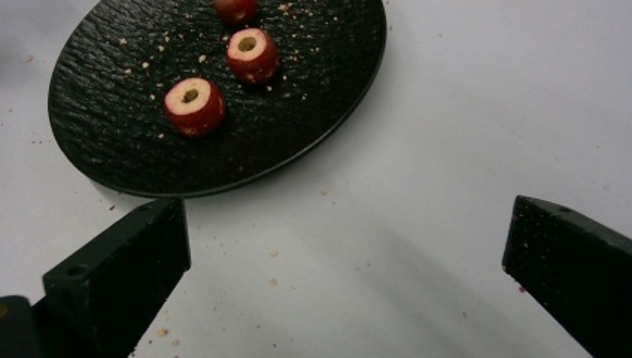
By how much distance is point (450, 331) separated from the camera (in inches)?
5.17

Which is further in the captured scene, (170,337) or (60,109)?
(60,109)

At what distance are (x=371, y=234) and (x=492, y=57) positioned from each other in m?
0.128

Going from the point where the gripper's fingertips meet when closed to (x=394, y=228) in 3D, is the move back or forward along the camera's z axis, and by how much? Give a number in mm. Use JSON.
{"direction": "forward", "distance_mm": 41}

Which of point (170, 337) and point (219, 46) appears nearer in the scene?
point (170, 337)

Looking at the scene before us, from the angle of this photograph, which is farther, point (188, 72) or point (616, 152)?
point (188, 72)

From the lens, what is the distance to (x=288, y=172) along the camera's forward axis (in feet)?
0.573

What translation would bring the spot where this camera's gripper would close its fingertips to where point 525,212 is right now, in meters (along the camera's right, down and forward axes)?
(0.043, 0.002, -0.033)

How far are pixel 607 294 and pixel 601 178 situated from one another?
11.9 cm

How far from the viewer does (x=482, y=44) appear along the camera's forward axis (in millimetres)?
193

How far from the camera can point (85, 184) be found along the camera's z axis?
0.626 feet

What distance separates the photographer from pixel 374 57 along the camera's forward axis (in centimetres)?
17.1

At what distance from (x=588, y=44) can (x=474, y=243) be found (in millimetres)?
138

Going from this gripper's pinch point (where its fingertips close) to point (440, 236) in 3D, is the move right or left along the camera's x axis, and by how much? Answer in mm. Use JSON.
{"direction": "right", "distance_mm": 49}

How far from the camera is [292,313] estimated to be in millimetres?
143

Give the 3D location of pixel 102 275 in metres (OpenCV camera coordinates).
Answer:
(-0.038, 0.017, 0.058)

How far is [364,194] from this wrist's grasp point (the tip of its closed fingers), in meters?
0.053

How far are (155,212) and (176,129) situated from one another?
109 millimetres

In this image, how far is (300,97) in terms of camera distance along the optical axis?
17.9 cm

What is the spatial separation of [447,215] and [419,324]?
5.1 centimetres

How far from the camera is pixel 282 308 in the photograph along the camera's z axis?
0.476ft

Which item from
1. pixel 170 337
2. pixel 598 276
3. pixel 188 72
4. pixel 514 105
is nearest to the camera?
pixel 598 276

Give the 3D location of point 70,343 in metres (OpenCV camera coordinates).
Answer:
(-0.042, 0.029, 0.056)

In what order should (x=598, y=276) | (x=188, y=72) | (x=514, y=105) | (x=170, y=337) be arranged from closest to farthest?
(x=598, y=276) < (x=170, y=337) < (x=514, y=105) < (x=188, y=72)

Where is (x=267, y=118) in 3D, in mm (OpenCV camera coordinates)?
(-26, -33, 177)

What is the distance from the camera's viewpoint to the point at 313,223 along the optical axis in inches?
6.31

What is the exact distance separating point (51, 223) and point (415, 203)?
0.658 ft
